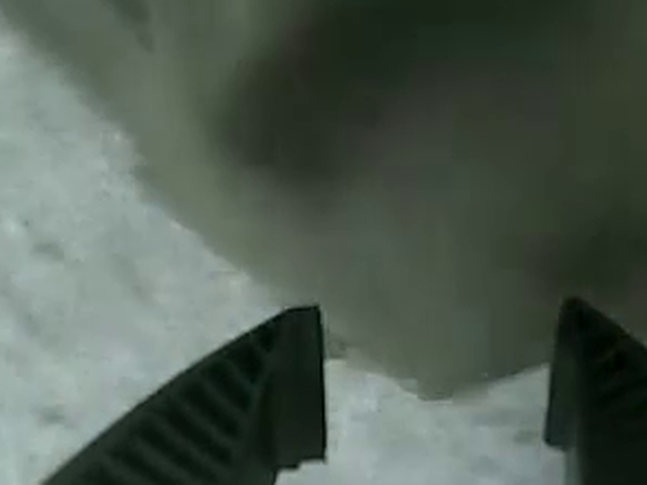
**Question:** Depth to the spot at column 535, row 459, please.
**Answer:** The camera depth at the spot at column 535, row 459 is 22.3 cm.

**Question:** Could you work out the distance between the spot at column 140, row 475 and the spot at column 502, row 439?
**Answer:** Measured in 3D, the distance from the spot at column 140, row 475 to the spot at column 502, row 439 is 13.6 cm.

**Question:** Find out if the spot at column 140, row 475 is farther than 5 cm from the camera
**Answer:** Yes.

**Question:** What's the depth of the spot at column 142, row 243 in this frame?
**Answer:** The spot at column 142, row 243 is at a depth of 21.8 cm.

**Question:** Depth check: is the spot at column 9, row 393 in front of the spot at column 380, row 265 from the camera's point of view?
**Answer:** No.

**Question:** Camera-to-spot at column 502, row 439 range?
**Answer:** The distance from the camera to the spot at column 502, row 439 is 22.3 cm.

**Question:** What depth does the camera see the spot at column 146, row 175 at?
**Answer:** In camera coordinates, the spot at column 146, row 175 has a depth of 21.3 cm.

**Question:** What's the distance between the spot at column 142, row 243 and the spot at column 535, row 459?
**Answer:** The spot at column 142, row 243 and the spot at column 535, row 459 sit about 9.9 cm from each other.

